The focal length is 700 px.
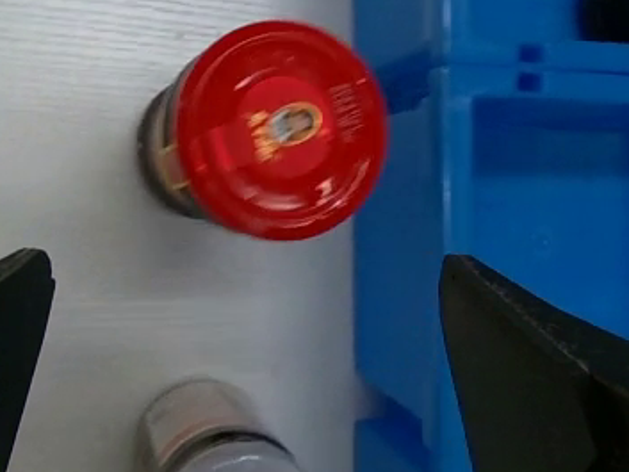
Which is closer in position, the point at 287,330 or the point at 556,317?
the point at 556,317

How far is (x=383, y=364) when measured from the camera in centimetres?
32.1

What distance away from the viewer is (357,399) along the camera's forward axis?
1.193ft

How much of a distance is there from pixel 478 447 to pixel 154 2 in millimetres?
258

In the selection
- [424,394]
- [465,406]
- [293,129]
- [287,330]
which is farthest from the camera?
[287,330]

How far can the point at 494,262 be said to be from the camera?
0.383 m

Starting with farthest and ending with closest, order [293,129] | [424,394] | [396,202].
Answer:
1. [396,202]
2. [424,394]
3. [293,129]

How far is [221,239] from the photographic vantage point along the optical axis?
333 millimetres

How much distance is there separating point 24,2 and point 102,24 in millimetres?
35

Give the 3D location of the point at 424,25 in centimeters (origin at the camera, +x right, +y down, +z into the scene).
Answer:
(4.0, -7.7, 25.4)

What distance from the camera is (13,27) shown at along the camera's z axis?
29.4 centimetres

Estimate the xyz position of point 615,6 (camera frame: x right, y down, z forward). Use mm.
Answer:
(156, -120, 365)

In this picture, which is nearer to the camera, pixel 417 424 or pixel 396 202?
pixel 396 202

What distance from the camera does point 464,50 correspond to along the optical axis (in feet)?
0.803

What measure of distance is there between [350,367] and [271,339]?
4.5cm

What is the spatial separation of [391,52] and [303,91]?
0.106 m

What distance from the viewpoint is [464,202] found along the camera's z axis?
0.250 meters

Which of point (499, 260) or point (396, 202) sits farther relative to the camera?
point (499, 260)

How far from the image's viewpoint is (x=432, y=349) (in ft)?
0.863

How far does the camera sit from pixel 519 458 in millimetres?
105

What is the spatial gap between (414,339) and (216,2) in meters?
0.178

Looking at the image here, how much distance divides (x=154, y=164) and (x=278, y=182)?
3.96 inches

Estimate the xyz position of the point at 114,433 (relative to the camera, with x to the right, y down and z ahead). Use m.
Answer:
(-0.092, 0.091, 0.324)
